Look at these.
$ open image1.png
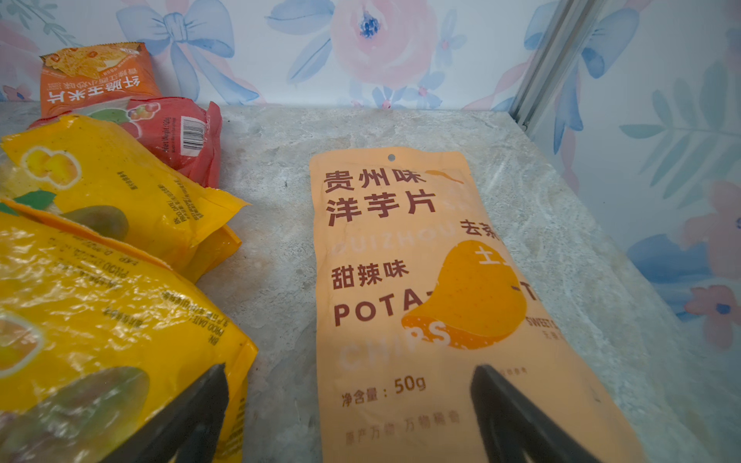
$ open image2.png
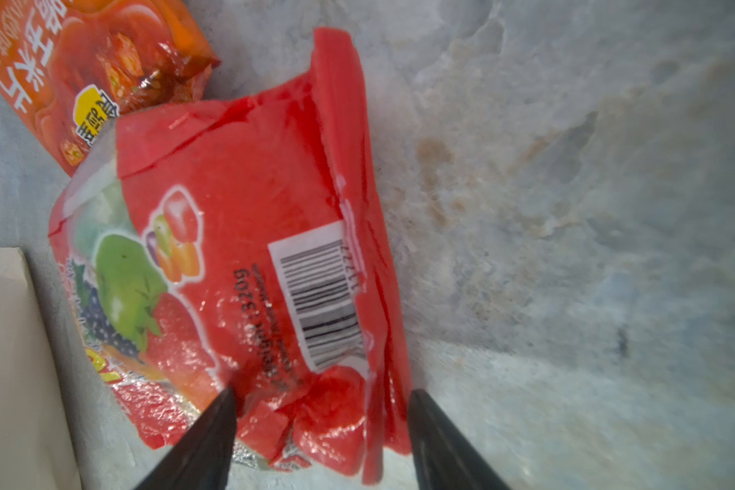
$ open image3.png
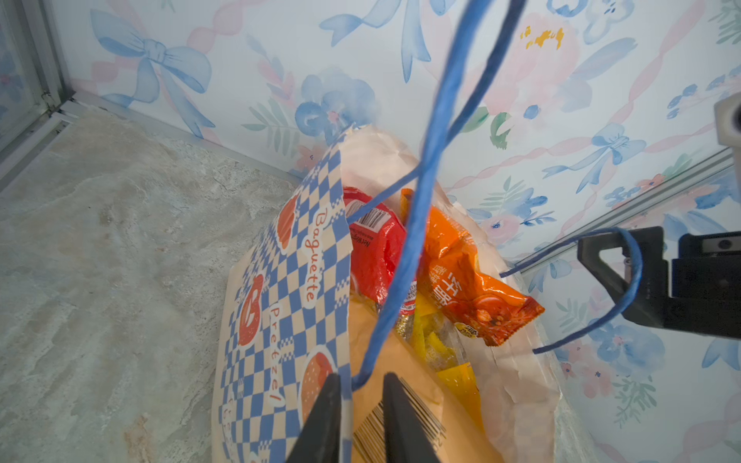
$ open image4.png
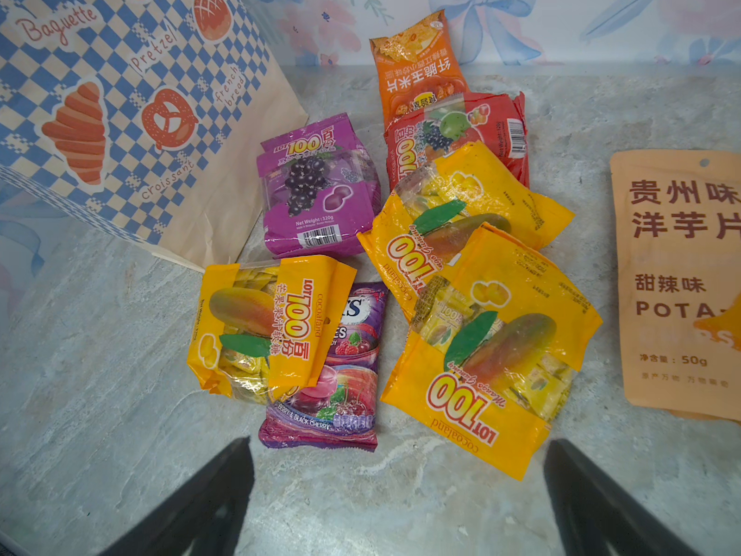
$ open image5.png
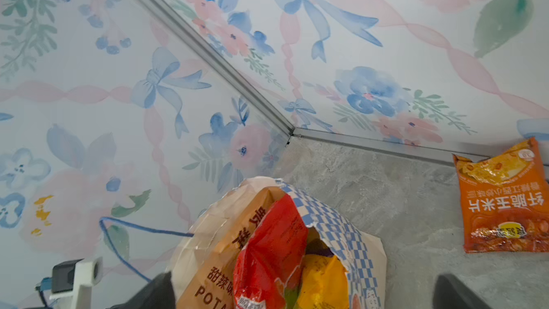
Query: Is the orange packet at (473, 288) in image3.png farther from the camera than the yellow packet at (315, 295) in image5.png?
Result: No.
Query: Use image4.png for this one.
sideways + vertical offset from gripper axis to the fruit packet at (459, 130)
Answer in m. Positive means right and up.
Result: +0.061, +0.069
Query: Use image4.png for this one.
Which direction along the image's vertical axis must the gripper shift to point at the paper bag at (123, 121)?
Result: up
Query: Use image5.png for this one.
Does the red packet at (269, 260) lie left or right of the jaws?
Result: left
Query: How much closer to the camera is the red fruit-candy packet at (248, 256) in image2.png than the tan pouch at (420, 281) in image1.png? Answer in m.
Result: 0.082
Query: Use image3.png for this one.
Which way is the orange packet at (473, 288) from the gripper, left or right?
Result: right
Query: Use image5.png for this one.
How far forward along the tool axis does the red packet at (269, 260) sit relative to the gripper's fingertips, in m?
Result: 0.176
